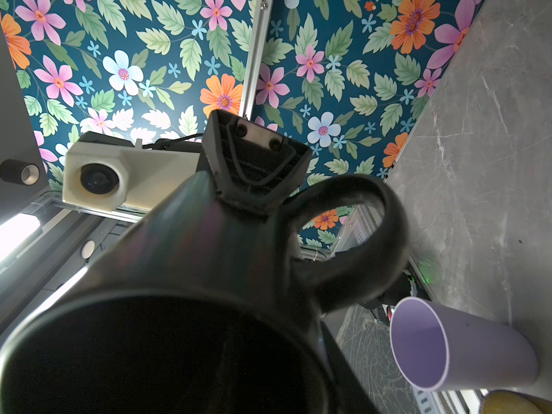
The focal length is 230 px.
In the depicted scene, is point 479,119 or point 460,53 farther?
point 460,53

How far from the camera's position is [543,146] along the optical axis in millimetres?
288

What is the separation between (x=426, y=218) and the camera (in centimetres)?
44.7

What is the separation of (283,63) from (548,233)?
519mm

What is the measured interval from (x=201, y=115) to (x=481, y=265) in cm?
62.4

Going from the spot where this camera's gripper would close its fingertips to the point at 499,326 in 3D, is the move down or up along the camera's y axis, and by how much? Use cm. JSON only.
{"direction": "down", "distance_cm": 8.1}

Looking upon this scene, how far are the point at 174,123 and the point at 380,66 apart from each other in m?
0.523

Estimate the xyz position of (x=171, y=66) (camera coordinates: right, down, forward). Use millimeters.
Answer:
(-244, -308, 529)

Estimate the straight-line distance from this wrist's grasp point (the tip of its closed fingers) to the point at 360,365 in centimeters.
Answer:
56.9

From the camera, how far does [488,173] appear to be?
0.349 m

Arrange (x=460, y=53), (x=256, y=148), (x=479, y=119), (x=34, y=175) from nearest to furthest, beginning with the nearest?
(x=256, y=148)
(x=479, y=119)
(x=460, y=53)
(x=34, y=175)

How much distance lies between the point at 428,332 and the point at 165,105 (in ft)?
2.209

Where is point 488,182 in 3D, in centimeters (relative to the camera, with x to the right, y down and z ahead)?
(31.4, -3.5, 34.7)

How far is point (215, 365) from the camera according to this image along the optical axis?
0.217ft

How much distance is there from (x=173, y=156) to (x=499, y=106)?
0.463 m

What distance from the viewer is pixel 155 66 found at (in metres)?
0.529

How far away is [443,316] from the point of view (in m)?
0.247

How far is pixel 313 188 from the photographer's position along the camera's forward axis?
0.346 ft

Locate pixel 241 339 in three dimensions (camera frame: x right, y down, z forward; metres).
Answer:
(-0.011, 0.038, 0.072)

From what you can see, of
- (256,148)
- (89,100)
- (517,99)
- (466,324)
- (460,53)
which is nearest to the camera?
(256,148)

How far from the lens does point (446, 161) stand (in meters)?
0.426

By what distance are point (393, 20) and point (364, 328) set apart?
2.112 feet

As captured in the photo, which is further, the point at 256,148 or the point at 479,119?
the point at 479,119

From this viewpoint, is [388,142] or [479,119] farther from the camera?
[388,142]

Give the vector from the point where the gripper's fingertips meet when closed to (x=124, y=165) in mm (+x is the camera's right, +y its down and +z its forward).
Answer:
(-92, -72, 46)

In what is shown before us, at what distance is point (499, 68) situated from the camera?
14.15 inches

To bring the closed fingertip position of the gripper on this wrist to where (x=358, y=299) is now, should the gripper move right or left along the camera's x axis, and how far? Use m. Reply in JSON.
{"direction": "right", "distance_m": 0.027}
